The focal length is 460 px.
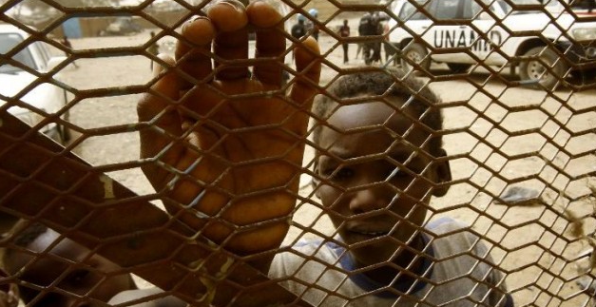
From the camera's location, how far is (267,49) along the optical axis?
2.34ft

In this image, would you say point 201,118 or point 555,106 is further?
point 555,106

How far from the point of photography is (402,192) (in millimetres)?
710

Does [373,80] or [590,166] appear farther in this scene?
[590,166]

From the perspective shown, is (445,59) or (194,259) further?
(445,59)

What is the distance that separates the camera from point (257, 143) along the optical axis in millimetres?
786

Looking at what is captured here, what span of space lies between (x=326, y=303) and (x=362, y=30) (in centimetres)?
1045

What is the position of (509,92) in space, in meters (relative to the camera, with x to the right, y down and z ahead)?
(3.66, -1.05, 7.98)

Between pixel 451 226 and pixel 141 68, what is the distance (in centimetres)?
1539

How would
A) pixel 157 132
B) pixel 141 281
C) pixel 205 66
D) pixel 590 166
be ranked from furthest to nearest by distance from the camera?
pixel 590 166 > pixel 141 281 > pixel 205 66 > pixel 157 132

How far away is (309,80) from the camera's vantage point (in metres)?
0.61

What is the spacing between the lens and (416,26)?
8.16 meters

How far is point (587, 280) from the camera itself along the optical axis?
227cm

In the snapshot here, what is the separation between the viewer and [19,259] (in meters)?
1.62

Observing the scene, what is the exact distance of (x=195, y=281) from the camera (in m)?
0.59

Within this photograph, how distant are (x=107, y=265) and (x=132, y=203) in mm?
1275

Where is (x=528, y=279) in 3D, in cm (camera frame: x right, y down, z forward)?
(152, 83, 304)

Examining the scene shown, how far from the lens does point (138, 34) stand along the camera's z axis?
26407 mm

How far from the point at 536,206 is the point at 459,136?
2205 mm

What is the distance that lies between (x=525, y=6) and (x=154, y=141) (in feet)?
1.95

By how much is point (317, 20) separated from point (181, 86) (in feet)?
0.71

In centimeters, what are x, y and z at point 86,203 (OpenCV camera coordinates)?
(-23, 5, 50)

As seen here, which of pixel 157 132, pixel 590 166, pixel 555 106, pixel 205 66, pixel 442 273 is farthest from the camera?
pixel 555 106
